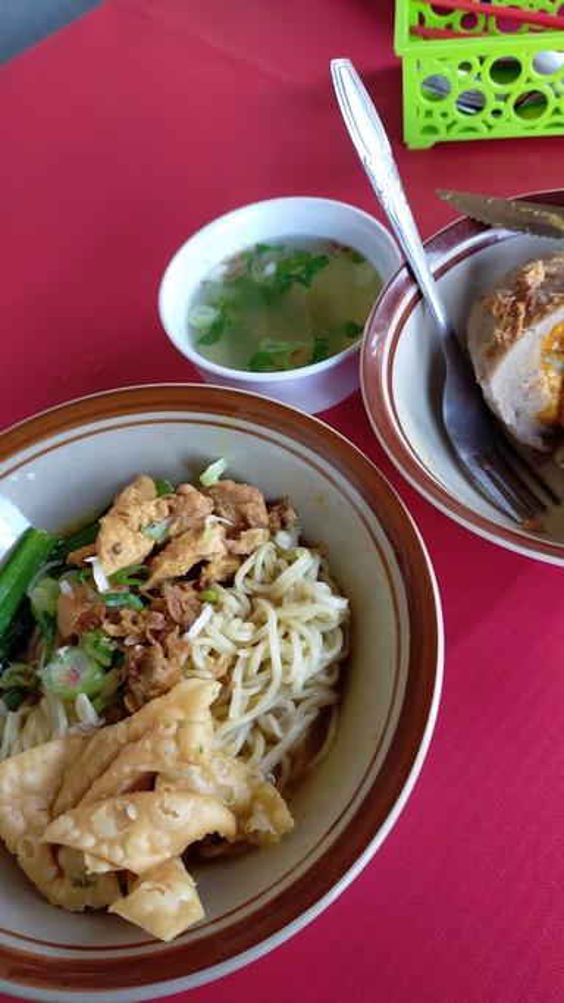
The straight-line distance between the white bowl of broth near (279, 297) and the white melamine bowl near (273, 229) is 29mm.
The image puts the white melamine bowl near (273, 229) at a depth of 482mm.
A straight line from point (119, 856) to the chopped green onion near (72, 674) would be 78mm long.
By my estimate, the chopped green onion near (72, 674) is 406mm from the camera.
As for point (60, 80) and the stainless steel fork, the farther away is point (60, 80).
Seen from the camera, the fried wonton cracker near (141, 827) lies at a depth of 353mm.
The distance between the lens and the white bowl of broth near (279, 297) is 485mm.
